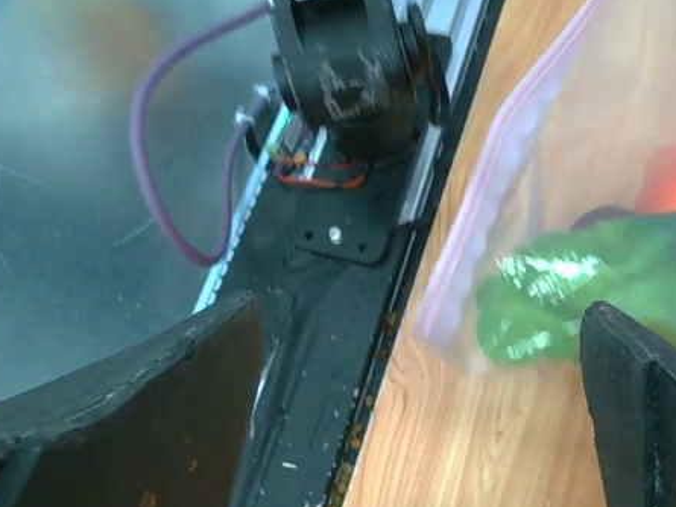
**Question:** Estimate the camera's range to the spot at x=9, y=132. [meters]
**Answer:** The camera is 0.574 m from the spot at x=9, y=132.

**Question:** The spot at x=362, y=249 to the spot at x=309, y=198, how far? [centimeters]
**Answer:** Looks like 5.8 cm.

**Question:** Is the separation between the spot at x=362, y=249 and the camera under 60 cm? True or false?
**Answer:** true

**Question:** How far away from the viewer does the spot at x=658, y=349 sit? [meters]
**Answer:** Around 0.102 m.

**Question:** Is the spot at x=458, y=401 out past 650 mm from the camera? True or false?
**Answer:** false

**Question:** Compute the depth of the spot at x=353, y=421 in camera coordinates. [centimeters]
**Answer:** About 42.1 cm.

